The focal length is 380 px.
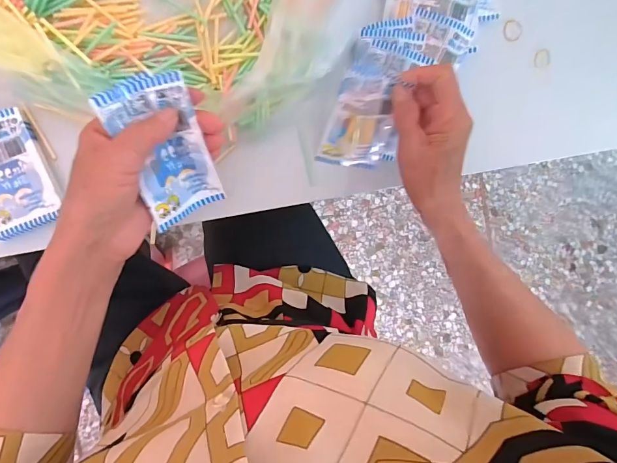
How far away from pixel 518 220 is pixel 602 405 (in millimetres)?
1146

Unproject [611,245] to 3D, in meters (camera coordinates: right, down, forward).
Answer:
(1.106, 0.052, 1.483)

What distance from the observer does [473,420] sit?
228 millimetres

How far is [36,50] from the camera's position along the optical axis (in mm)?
304

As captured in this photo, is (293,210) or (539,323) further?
(293,210)

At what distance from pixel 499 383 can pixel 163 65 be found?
43.8cm

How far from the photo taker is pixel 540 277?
53.82 inches

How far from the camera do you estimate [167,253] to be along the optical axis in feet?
3.363

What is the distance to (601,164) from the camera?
1395mm

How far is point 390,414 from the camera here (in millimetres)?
225

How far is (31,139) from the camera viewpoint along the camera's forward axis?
0.333m

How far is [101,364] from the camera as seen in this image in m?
0.494

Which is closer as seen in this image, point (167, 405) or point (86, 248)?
point (86, 248)

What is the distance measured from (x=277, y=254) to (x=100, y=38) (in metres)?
0.372

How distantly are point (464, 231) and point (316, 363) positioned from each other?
6.74 inches

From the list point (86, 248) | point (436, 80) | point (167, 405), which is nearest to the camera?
point (86, 248)

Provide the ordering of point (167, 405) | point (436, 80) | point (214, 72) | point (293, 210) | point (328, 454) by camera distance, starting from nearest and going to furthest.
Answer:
point (328, 454) < point (167, 405) < point (436, 80) < point (214, 72) < point (293, 210)

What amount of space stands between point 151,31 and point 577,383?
0.481 m

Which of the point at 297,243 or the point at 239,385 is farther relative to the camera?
the point at 297,243

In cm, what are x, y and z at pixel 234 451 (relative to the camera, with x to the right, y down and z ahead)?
(-4.1, 12.0, 20.7)

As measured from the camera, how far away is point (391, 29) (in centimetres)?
38.1

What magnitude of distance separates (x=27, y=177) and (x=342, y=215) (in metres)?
0.878

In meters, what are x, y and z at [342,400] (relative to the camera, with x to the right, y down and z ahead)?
(0.020, 0.102, 0.232)
